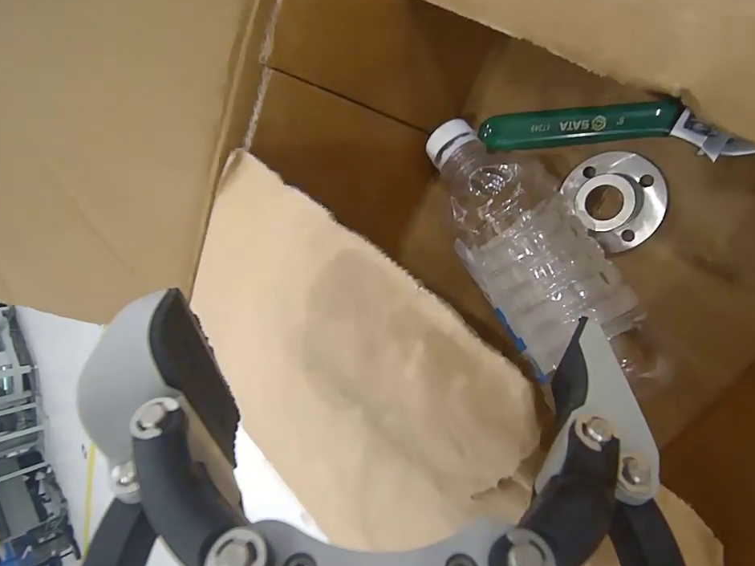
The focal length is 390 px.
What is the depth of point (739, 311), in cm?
18.8
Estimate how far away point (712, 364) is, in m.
0.198
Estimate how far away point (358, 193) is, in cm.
25.4
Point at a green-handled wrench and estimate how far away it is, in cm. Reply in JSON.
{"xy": [577, 124], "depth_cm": 21.3}
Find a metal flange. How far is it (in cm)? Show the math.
Pixel: (612, 199)
Endpoints: (590, 157), (651, 235)
Size in the image = sqrt((651 - 590)**2 + (235 - 157)**2) = 99 px
Physical size ~ 5.6 cm
Distance from the camera = focal length * physical size / size in the image = 390 * 5.6 / 99 = 22.1 cm
